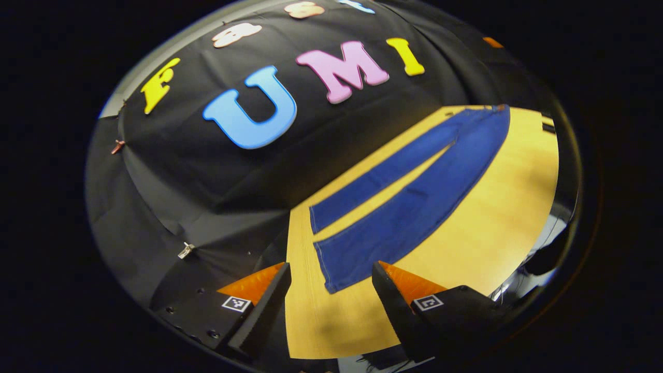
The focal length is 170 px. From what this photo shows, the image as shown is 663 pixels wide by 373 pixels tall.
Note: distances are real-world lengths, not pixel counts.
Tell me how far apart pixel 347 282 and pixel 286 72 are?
796mm

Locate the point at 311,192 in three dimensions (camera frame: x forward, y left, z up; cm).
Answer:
(77.4, 9.1, -1.9)

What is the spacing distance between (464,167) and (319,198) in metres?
0.572

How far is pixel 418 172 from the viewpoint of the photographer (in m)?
0.449

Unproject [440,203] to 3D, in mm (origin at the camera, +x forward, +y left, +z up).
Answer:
(305, -238, -34)

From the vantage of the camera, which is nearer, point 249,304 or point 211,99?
point 249,304

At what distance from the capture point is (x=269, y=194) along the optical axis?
0.674 meters

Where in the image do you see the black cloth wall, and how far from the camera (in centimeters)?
(207,171), 50.8 centimeters

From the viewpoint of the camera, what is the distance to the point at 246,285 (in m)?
0.088

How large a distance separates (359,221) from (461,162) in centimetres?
34.7

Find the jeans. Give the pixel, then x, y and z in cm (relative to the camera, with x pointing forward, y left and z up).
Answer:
(414, 202), at (36.3, -20.2, -3.5)

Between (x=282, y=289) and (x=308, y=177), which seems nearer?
(x=282, y=289)

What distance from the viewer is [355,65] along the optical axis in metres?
0.540

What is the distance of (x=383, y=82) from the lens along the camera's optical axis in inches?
24.15

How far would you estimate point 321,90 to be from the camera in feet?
1.811

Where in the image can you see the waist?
(489, 111)

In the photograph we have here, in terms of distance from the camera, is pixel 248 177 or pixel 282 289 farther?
pixel 248 177

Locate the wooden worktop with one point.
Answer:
(492, 223)

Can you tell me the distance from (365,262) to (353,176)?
45.5 centimetres

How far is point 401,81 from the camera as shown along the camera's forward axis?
0.627 m

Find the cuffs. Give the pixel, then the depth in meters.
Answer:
[331, 269], 0.337 meters

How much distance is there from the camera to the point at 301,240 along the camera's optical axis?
0.518m
